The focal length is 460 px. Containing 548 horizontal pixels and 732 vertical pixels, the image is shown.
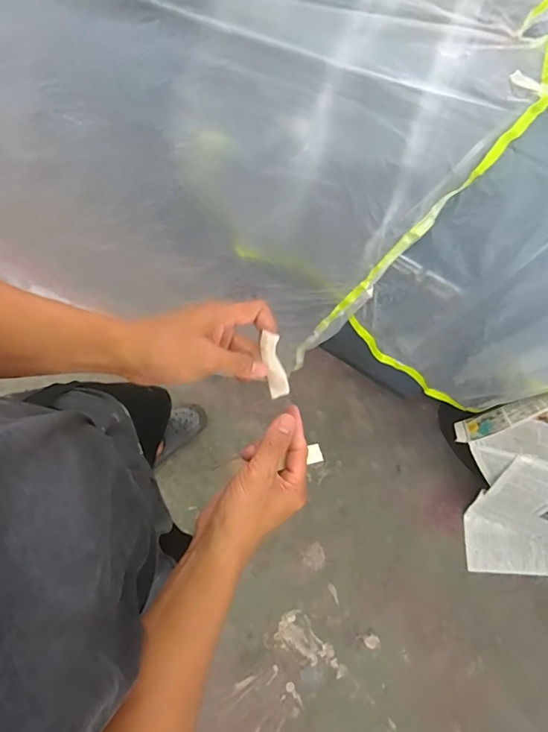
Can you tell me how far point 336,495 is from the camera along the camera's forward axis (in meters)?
1.315

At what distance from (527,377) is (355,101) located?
453mm

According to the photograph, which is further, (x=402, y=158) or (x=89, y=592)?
(x=402, y=158)

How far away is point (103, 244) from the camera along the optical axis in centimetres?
92.0

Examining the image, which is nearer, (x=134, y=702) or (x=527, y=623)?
(x=134, y=702)

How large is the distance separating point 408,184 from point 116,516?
56.3 centimetres

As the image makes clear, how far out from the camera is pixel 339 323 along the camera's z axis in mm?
913

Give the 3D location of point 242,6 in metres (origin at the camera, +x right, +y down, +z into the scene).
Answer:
(-0.038, -0.431, 0.554)

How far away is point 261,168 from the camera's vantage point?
0.670 meters

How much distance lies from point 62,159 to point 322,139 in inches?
17.59

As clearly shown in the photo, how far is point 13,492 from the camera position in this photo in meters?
0.270

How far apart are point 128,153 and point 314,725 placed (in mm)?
1320

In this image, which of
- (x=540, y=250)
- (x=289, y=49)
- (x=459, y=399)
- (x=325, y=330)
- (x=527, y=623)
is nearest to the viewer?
(x=289, y=49)

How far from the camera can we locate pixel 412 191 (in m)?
0.651

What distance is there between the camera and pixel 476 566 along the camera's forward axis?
49.50 inches

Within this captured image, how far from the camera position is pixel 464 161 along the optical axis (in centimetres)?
60.2

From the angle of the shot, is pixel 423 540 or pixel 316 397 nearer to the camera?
pixel 423 540

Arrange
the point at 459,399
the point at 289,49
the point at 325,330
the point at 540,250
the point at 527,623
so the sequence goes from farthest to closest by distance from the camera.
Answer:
the point at 527,623
the point at 325,330
the point at 459,399
the point at 540,250
the point at 289,49

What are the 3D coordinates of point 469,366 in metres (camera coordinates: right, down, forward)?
(0.305, 0.001, 0.721)

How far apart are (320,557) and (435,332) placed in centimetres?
77.9

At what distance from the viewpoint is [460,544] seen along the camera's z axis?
127.2cm

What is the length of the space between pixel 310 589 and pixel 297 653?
0.498ft

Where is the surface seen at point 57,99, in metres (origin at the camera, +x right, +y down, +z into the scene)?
(-0.316, -0.388, 0.674)
